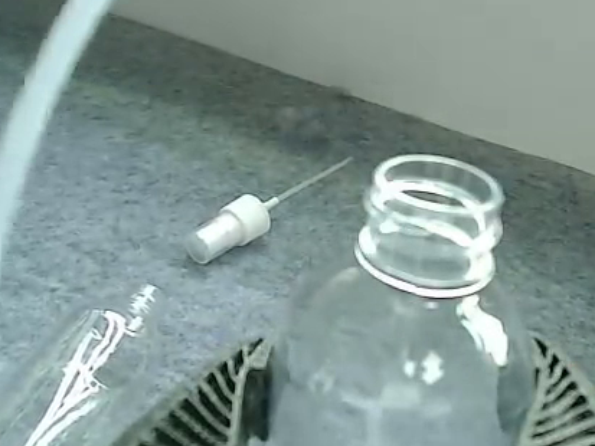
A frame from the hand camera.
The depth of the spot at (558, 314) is 319 millimetres.
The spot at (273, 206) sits 377 millimetres from the camera.
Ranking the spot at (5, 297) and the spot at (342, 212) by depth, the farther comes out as the spot at (342, 212).
